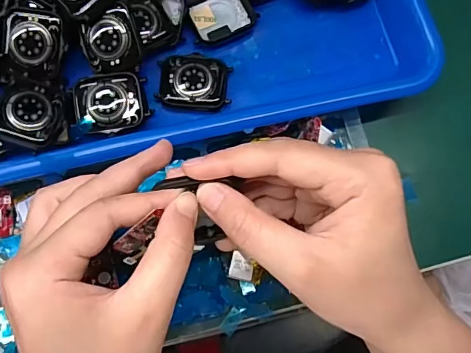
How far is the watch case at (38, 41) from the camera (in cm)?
26.8
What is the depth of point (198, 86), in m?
0.28
